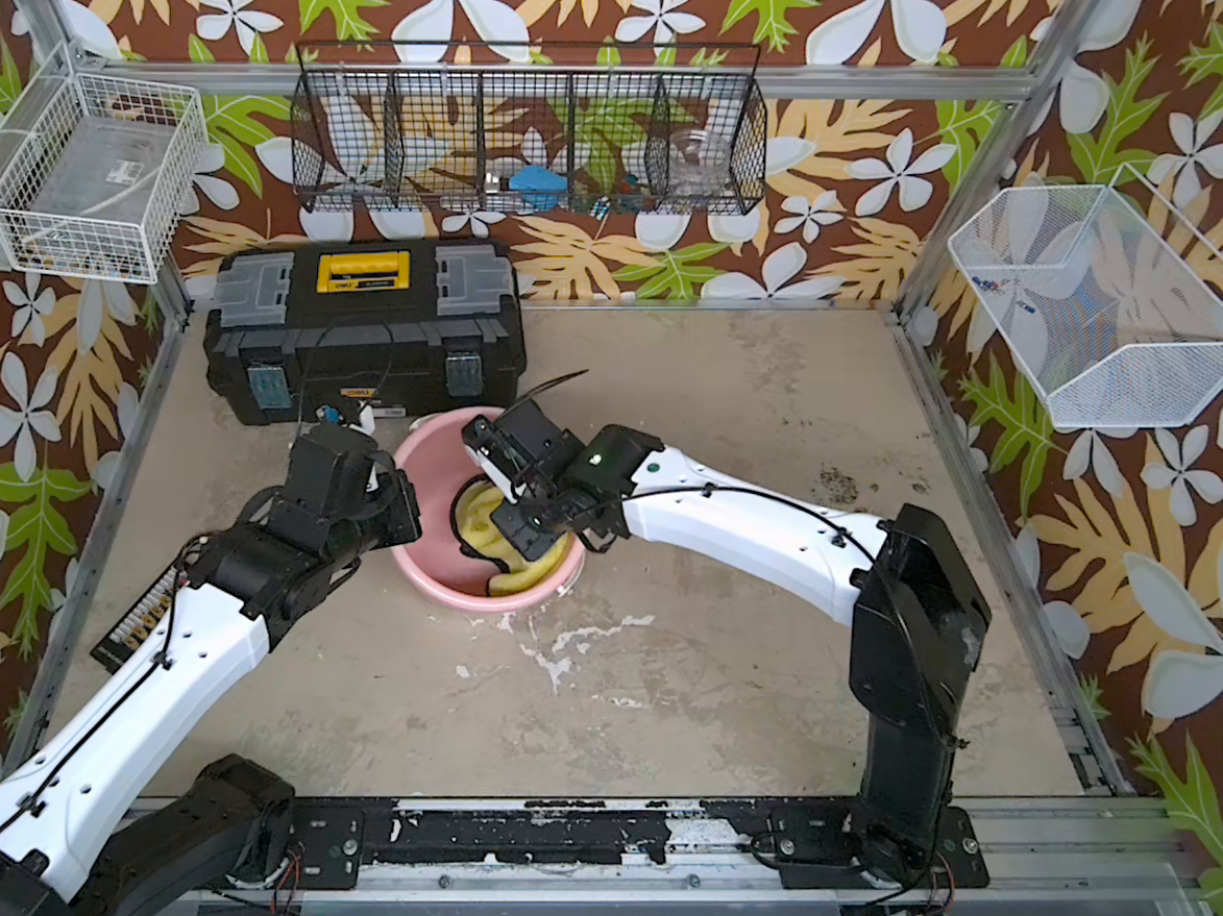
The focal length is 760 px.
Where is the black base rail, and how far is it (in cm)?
(311, 844), 75.6 cm
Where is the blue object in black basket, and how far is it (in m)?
(541, 186), 0.963 m
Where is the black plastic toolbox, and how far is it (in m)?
(345, 326), 0.966 m
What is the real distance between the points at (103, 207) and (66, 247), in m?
0.064
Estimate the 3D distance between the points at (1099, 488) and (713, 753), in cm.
53.0
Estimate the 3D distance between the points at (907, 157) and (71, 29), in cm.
110.0
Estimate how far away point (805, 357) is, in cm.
117.7
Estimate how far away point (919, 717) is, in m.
0.487
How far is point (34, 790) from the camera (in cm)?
42.0
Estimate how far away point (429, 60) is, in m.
0.947
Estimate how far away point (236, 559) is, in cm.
54.9
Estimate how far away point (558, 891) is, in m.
0.745
